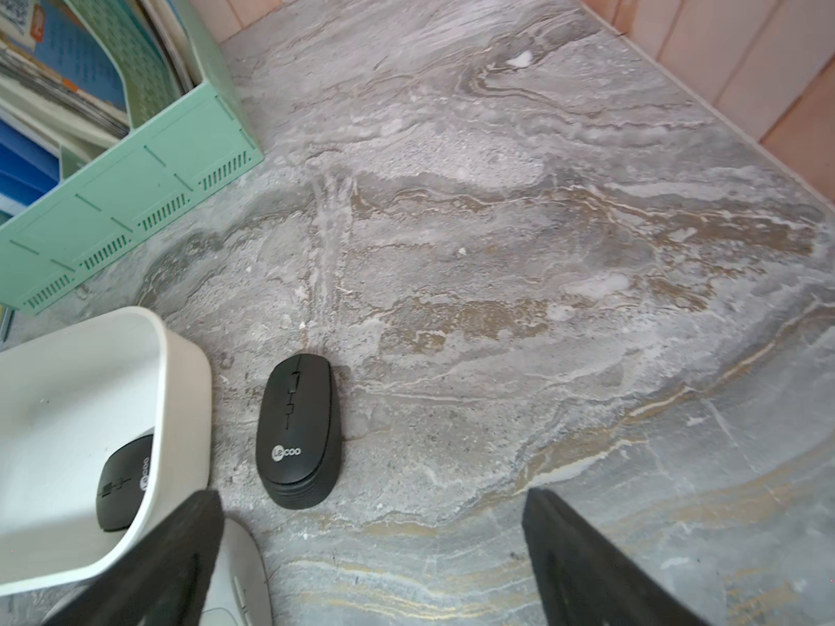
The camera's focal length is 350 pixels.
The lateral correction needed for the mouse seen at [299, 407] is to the left.
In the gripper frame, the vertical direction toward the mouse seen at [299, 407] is down.
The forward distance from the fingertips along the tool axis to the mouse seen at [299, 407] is 13 cm.
